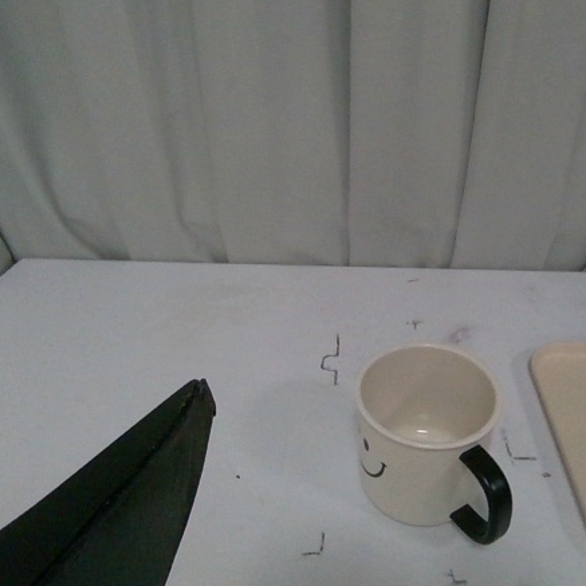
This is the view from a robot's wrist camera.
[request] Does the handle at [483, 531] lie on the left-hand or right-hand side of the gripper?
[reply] right
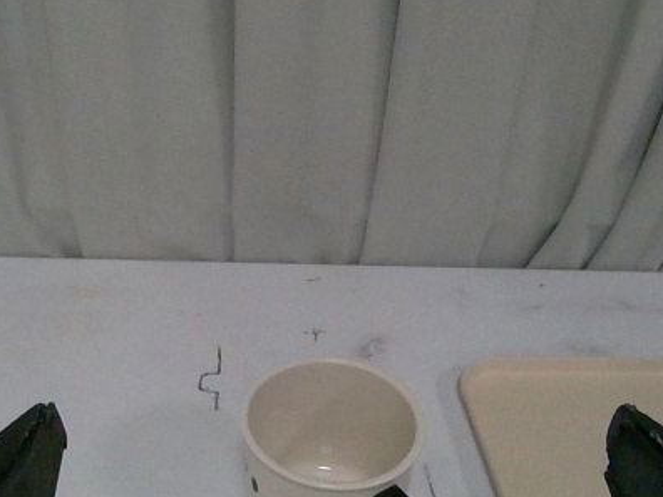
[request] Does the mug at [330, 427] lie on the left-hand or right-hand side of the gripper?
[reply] right
